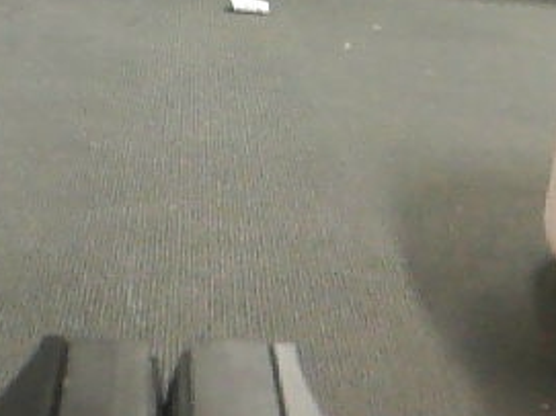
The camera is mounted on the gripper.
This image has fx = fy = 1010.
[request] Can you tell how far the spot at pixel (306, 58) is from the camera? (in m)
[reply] 0.772 m
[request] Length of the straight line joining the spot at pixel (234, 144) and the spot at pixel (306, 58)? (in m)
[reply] 0.198 m
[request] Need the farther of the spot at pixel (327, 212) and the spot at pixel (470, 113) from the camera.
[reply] the spot at pixel (470, 113)
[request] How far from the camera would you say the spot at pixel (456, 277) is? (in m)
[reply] 0.469 m
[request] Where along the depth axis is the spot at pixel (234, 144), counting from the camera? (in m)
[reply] 0.595 m
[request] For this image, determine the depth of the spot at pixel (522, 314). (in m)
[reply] 0.443 m
